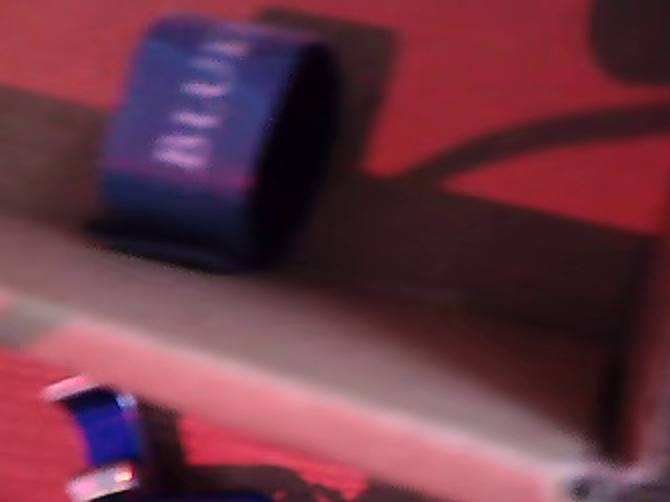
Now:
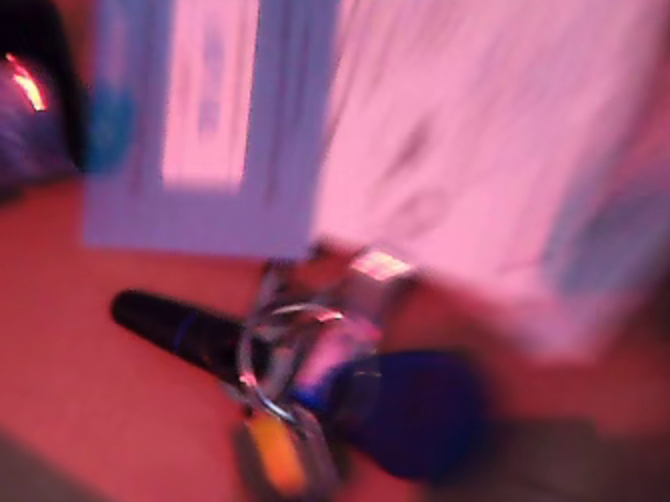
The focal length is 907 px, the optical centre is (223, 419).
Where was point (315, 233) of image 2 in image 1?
out of view
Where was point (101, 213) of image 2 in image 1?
out of view
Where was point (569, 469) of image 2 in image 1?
out of view
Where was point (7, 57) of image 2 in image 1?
out of view
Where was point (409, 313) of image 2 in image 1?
out of view
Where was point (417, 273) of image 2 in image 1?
out of view
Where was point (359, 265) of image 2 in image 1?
out of view
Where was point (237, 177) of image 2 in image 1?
out of view
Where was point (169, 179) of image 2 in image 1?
out of view
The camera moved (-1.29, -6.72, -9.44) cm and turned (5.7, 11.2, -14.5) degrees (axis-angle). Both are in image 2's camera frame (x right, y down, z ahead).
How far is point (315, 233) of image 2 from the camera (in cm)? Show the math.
In image 1: out of view, so can't triangulate
Depth by eye ≈ 22.2 cm
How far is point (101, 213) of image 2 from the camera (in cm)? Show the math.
In image 1: out of view, so can't triangulate
Depth by eye ≈ 23.7 cm
